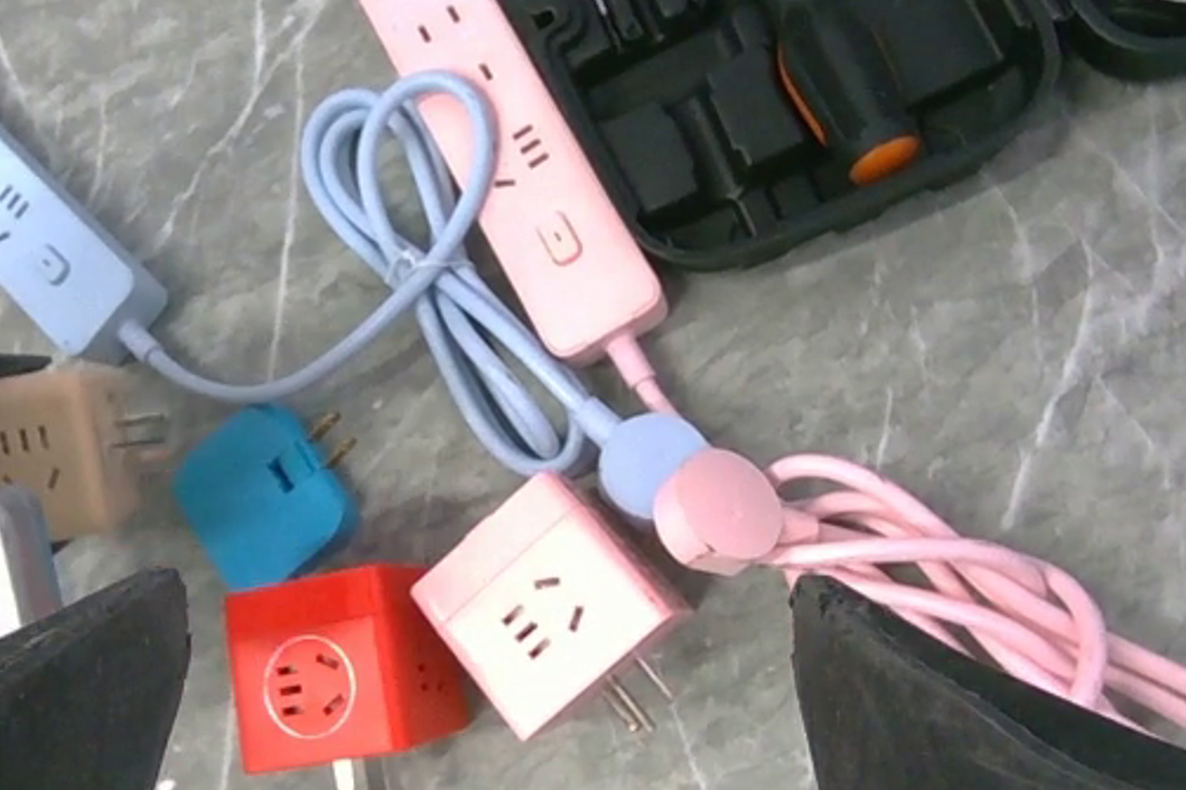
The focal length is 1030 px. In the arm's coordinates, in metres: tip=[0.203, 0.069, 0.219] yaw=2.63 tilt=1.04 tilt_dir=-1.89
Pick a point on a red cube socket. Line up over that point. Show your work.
Red cube socket: pixel (340, 663)
Going straight down, the gripper lands at: (678, 600)
Error right in the picture ≈ -0.105 m
Error up in the picture ≈ -0.020 m
Picture right, in the arm's axes = (cos(yaw), sin(yaw)) = (cos(2.63), sin(2.63)) = (-0.872, 0.490)
Picture up, in the arm's axes = (-sin(yaw), cos(yaw)) = (-0.490, -0.872)
Move = error right × picture right + error up × picture up = -0.105 × (-0.872, 0.490) + (-0.020) × (-0.490, -0.872) = (0.101, -0.034) m
Target = tip + move = (0.203, 0.069) + (0.101, -0.034) = (0.304, 0.035) m
Distance to move = √(0.101² + (-0.034)²) = 0.107 m
Already lined up (within 0.02 m)? 0.107 ≥ 0.02, so no
